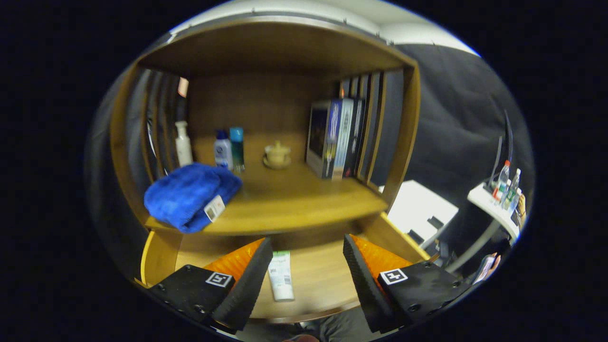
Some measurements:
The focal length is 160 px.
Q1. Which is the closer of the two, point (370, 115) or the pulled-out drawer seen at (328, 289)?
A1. pulled-out drawer seen at (328, 289)

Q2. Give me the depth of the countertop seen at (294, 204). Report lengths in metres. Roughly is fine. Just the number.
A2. 0.34

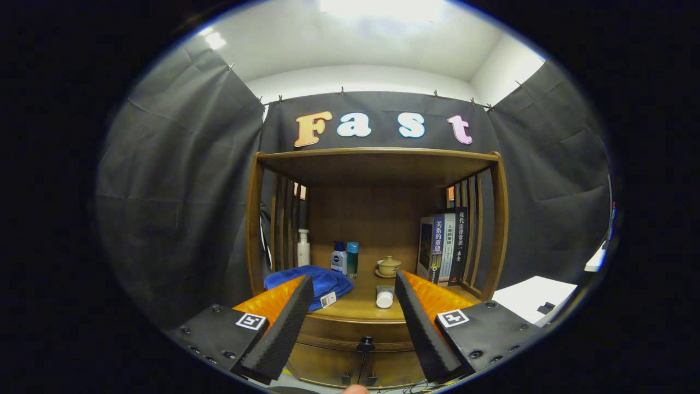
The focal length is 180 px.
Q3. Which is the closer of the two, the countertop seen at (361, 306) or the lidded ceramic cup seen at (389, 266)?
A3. countertop

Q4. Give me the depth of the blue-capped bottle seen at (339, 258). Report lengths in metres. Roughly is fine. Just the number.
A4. 0.63

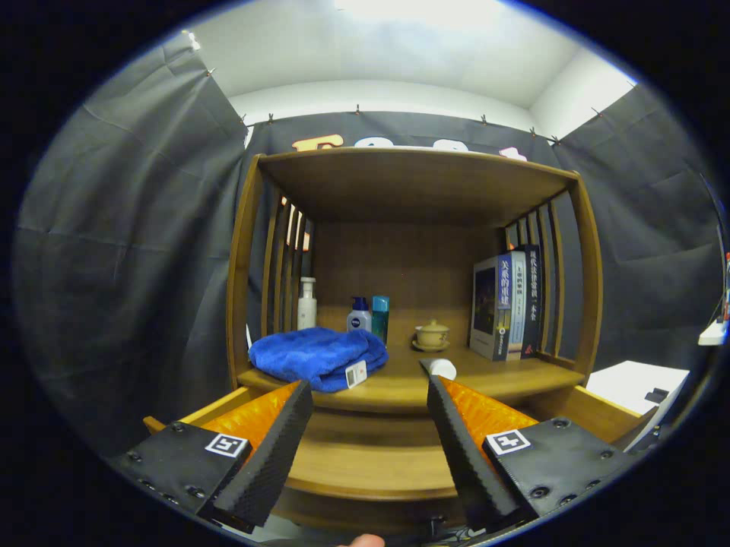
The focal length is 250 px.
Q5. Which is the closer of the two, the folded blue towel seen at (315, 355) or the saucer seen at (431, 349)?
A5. folded blue towel

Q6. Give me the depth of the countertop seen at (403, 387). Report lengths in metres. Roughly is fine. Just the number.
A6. 0.33

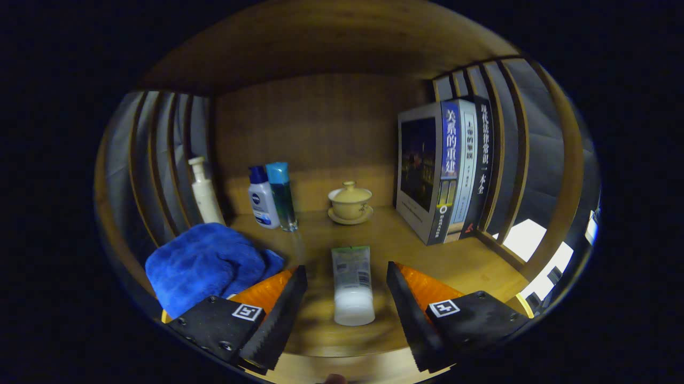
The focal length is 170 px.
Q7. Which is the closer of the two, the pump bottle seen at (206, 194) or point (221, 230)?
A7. point (221, 230)

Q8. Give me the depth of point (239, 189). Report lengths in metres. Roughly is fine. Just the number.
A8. 0.41

